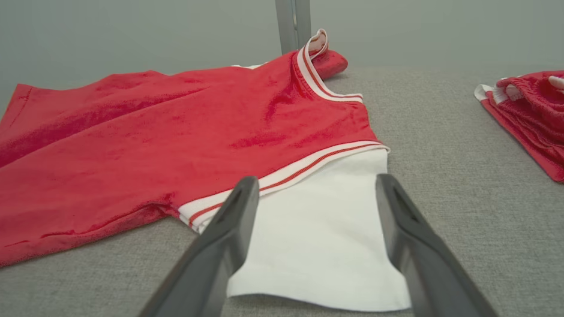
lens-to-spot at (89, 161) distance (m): 0.26
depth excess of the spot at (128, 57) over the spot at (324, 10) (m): 0.11
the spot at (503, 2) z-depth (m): 0.59
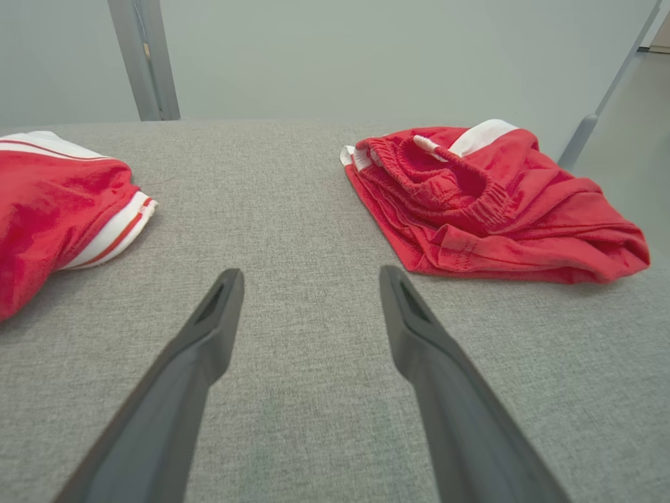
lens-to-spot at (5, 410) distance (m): 0.12
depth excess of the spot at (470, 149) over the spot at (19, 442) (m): 0.16
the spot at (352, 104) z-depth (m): 0.71
